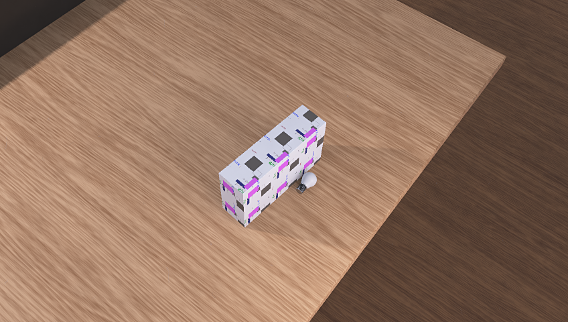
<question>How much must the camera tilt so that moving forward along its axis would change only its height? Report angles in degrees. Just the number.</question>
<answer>33</answer>
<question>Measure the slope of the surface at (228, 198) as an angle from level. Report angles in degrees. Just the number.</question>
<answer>90</answer>
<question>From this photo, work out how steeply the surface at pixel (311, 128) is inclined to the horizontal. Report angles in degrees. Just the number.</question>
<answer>1</answer>
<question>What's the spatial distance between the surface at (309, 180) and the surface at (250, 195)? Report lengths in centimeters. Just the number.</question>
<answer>13.4</answer>
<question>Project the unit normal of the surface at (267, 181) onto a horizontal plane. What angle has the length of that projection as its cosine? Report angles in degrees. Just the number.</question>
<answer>0</answer>
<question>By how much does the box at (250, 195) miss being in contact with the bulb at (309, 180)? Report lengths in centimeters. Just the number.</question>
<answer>0.5</answer>
